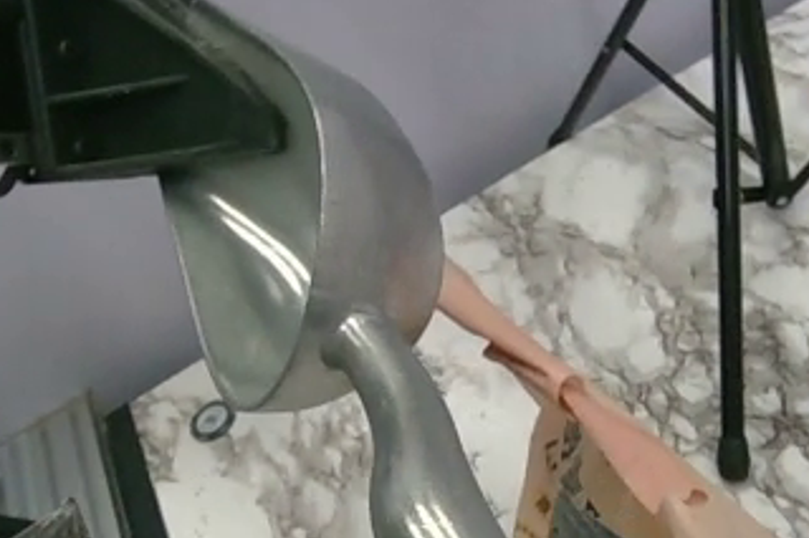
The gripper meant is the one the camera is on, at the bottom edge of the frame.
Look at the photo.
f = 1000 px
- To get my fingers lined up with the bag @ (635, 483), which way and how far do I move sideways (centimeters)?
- 7.6 centimeters to the right
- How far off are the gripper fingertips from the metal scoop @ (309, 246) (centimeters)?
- 7.7 centimeters
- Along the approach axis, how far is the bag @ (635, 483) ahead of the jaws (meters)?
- 0.063 meters
